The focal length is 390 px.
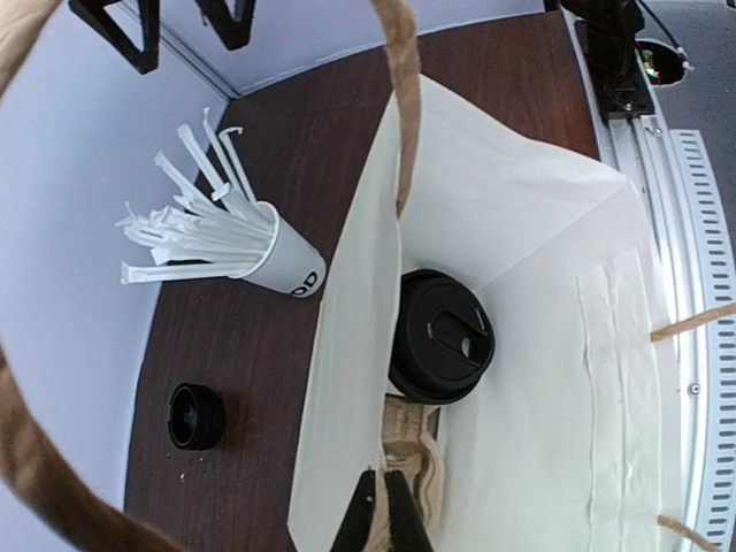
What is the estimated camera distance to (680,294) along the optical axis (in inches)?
11.00

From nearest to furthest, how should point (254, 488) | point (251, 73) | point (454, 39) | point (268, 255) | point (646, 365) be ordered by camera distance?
point (646, 365) < point (268, 255) < point (254, 488) < point (454, 39) < point (251, 73)

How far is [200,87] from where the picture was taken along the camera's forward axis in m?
0.73

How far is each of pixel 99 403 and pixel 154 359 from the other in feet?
0.46

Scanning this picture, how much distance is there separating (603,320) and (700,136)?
9.91 inches

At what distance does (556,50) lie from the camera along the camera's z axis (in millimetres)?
427

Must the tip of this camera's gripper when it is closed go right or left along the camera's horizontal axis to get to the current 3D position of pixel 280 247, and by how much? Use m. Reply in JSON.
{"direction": "left", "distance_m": 0.100}

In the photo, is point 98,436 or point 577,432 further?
point 98,436

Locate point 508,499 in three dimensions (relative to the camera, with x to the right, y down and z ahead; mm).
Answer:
(112, 182, 286)

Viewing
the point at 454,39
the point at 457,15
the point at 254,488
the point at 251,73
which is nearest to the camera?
the point at 254,488

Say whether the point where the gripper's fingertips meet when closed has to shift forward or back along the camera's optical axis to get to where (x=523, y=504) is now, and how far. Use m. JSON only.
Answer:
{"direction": "forward", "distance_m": 0.186}

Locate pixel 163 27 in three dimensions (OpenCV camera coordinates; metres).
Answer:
(-0.450, -0.547, 0.600)

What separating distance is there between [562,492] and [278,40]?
2.804 feet

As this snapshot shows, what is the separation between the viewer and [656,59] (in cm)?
35.1

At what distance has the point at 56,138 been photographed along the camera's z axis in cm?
46.3

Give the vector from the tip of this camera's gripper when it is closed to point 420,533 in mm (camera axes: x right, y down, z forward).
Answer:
(7, -5, -28)

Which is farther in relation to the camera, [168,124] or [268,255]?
[168,124]

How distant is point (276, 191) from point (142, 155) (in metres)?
0.32

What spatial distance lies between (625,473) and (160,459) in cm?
61.5

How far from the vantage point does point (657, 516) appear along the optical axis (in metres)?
0.23

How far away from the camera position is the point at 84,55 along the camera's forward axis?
1.566 feet

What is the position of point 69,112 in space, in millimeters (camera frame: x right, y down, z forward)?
(-535, -304, 475)

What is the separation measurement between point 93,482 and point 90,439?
82 millimetres

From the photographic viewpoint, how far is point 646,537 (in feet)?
0.75

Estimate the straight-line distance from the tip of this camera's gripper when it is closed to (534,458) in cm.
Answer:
25.8

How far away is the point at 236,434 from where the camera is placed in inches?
17.77
